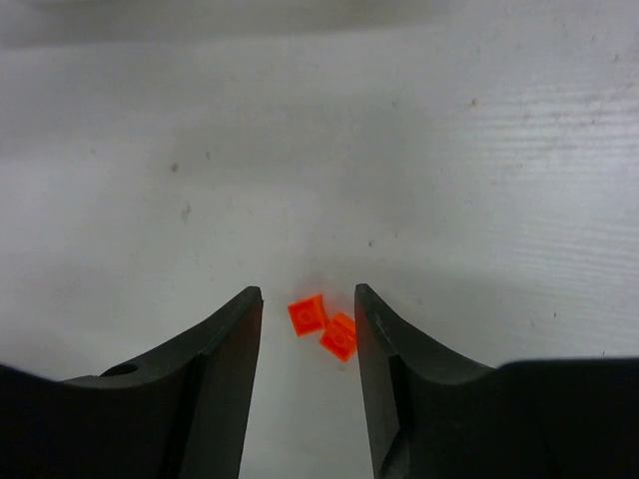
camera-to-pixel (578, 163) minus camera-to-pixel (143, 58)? -8.4 cm
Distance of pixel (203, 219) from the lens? 21.9 cm
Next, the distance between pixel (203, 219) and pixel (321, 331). 9.1 cm
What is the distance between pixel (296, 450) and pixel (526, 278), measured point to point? 14.0 cm
